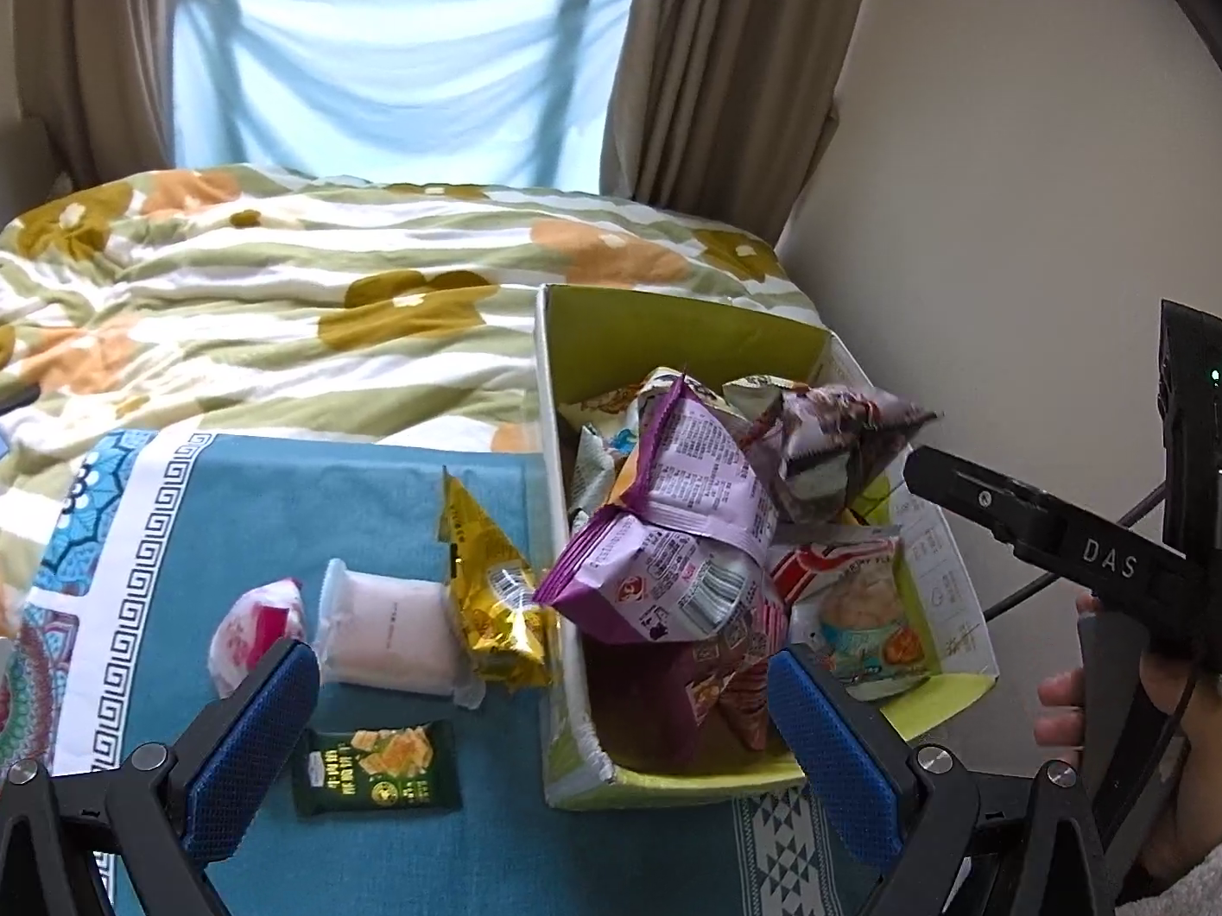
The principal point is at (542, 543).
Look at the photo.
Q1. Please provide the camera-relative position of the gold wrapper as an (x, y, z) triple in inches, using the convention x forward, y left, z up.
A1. (11.1, 1.1, -1.7)

